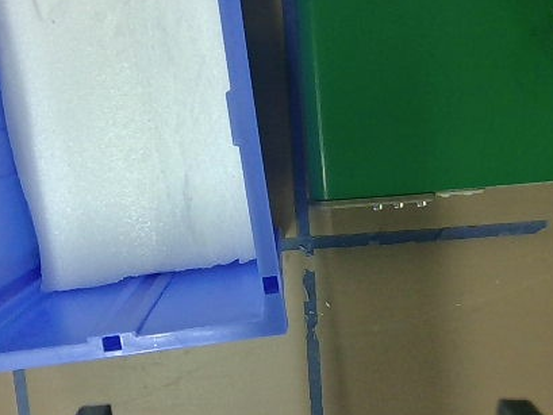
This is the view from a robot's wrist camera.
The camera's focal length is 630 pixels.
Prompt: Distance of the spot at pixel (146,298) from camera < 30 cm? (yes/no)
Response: No

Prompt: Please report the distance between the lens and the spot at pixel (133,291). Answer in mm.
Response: 437 mm

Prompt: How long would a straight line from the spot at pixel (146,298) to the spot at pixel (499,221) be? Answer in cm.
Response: 27.2 cm

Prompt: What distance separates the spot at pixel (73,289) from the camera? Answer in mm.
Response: 464 mm

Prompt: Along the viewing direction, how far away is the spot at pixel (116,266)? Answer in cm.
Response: 45.8 cm

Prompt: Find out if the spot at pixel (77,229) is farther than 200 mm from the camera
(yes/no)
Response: Yes

